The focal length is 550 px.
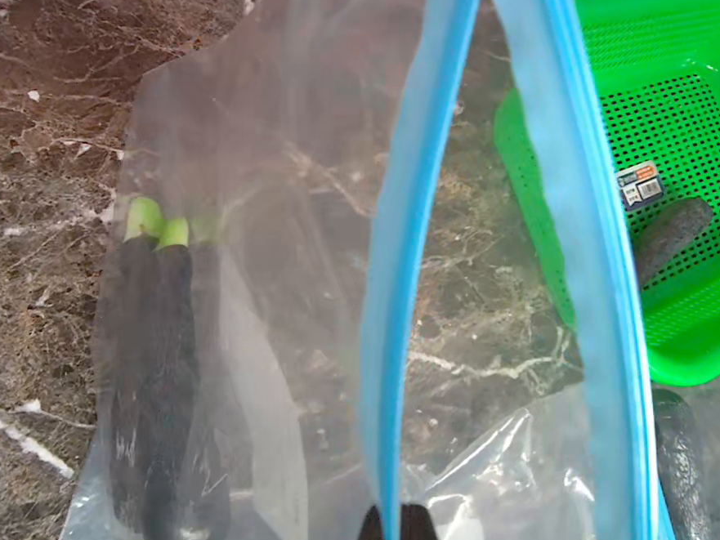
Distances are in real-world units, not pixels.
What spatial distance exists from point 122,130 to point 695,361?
407 mm

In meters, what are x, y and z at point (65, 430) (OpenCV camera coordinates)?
(-0.162, 0.082, 0.325)

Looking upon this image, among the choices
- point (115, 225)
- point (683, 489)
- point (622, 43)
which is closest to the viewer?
point (115, 225)

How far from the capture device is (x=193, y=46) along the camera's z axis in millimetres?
382

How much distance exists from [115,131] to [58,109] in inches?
1.34

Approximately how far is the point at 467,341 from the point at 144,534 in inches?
8.95

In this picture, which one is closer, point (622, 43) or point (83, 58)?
point (83, 58)

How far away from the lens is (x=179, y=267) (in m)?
0.32

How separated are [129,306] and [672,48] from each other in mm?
516

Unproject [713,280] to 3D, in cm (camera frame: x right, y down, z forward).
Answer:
(33.0, 0.8, 49.1)

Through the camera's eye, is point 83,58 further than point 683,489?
No

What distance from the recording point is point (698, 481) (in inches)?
16.49

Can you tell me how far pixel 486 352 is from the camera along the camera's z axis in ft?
1.32

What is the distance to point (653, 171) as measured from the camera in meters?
0.50

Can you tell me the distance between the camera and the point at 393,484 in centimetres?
9.2

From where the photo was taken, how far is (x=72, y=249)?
0.34m

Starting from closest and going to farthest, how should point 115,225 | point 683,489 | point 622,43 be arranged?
point 115,225 < point 683,489 < point 622,43

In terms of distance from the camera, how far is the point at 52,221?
33.9 centimetres

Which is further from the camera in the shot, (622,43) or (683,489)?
(622,43)

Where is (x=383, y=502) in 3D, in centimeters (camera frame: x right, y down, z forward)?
(0.4, 3.5, 9.3)

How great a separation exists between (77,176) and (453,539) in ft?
1.02

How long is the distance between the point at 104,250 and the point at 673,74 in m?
0.54

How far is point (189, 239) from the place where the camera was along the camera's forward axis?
0.32 meters
